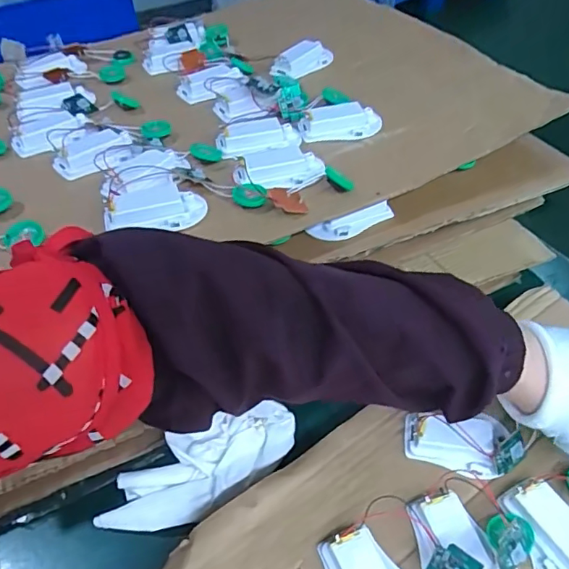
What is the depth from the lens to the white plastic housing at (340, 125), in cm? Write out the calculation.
Opposite edges: (298, 129), (381, 117)
Physical size across the view ≈ 8.2 cm
Size in the image = √((381 - 298)² + (129 - 117)²) = 84 px
Focal length ≈ 510 px
Distance = focal length · physical size / size in the image = 510 · 8.2 / 84 = 49.8 cm
